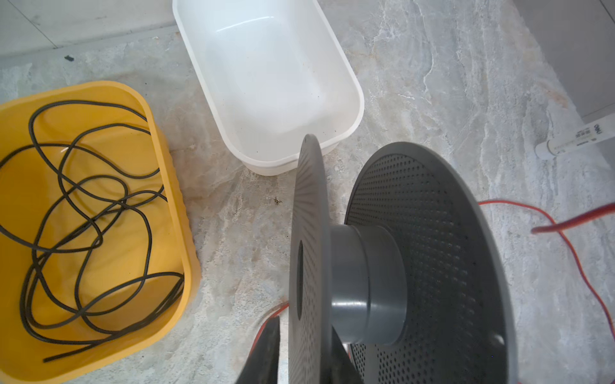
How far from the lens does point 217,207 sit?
269 mm

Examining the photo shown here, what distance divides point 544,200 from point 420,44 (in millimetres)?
288

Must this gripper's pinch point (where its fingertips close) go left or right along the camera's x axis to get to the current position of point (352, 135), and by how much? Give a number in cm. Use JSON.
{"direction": "right", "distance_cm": 8.0}

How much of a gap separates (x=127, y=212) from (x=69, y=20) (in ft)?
0.88

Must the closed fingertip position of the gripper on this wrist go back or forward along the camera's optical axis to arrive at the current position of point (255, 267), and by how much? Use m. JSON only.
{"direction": "forward", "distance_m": 0.165}

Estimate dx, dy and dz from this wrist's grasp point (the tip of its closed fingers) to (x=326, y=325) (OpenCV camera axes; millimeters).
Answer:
(10, -14, -25)

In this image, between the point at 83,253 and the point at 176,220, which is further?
the point at 83,253

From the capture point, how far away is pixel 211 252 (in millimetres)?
258

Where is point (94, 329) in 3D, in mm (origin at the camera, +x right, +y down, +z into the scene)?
(-211, 122, 223)

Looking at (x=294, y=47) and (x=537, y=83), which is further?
(x=537, y=83)

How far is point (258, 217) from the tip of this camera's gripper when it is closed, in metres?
0.19

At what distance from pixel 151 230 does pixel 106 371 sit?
143mm

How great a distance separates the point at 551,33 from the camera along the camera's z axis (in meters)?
0.40

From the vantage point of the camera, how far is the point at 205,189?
0.891 feet

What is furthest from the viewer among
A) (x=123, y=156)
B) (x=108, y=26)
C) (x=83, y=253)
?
(x=108, y=26)

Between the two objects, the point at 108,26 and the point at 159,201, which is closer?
the point at 159,201

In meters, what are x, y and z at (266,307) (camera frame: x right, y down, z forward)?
(-0.035, 0.113, 0.252)

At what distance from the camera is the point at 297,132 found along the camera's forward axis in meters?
0.30

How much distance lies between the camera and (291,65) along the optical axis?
31.4 cm

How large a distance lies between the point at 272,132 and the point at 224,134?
8.8cm

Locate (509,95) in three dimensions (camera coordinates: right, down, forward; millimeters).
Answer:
(340, -164, 344)

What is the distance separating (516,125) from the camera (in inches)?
13.16

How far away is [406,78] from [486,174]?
17.9 centimetres

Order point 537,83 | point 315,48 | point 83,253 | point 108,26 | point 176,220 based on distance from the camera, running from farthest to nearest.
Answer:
point 537,83, point 108,26, point 315,48, point 83,253, point 176,220

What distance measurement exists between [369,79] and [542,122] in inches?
11.15

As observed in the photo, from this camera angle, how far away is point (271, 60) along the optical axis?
1.023 ft

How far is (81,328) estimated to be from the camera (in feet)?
0.72
